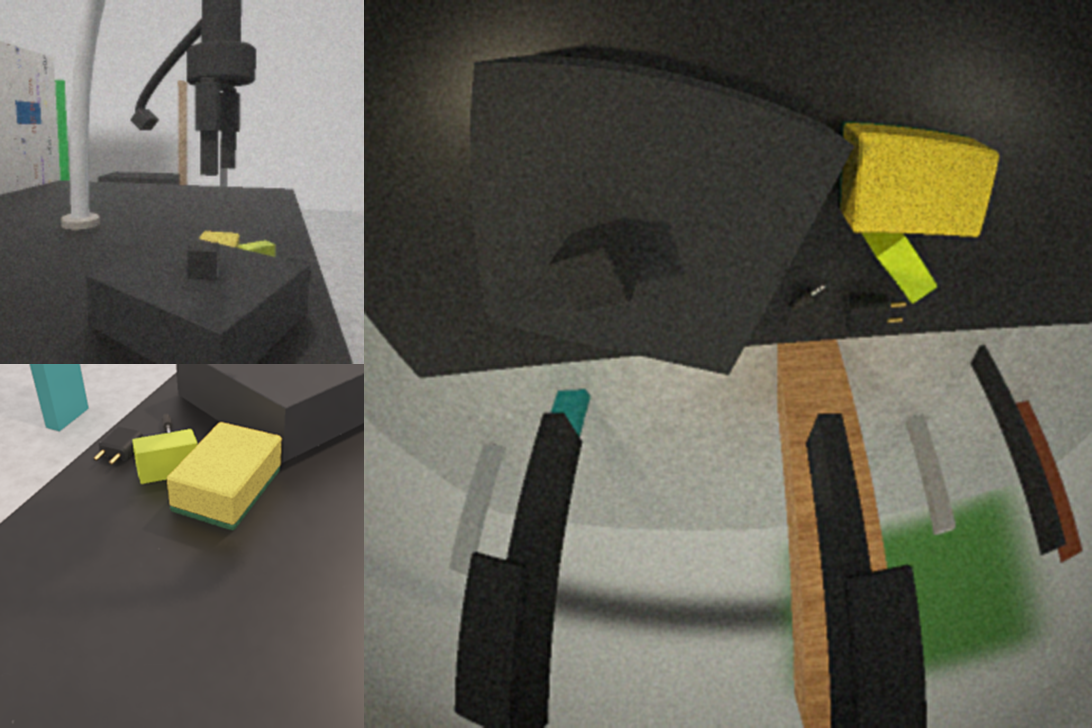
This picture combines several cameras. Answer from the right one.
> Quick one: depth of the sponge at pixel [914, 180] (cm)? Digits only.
17.0
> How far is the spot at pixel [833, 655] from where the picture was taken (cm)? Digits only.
6.9
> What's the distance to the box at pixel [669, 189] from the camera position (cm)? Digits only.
15.9
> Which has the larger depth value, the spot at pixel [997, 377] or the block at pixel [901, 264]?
spot at pixel [997, 377]
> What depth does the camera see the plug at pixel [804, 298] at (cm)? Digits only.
28.0
